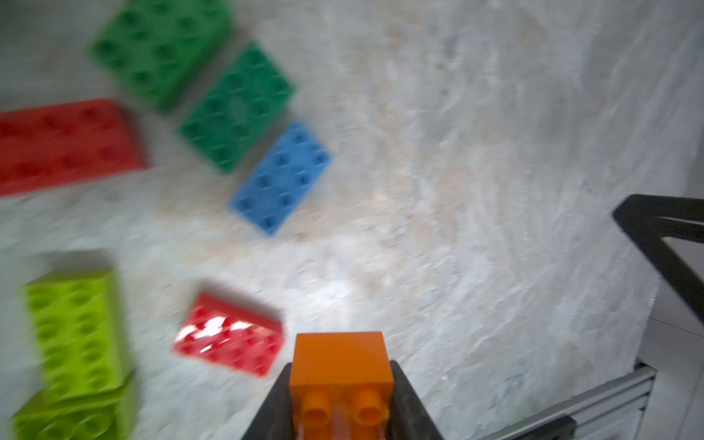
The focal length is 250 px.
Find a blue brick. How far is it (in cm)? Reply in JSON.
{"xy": [281, 177], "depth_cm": 14.8}
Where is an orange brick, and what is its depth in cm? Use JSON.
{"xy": [341, 357], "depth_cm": 7.7}
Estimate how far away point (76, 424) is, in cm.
13.9
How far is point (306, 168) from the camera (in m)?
0.154
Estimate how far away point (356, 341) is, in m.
0.082
